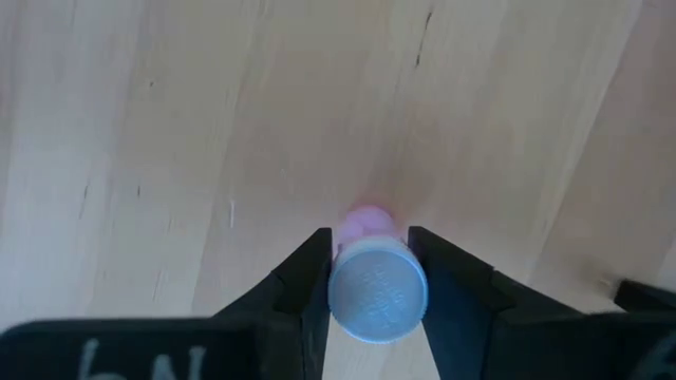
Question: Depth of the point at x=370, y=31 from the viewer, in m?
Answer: Depth: 0.132 metres.

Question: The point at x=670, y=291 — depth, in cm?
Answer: That's 13.7 centimetres.

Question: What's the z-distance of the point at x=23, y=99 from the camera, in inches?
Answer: That's 5.8 inches.

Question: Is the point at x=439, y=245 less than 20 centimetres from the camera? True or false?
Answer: true

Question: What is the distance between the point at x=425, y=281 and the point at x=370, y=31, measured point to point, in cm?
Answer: Just about 9.8 centimetres.

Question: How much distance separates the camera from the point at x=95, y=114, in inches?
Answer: It's roughly 5.7 inches from the lens.

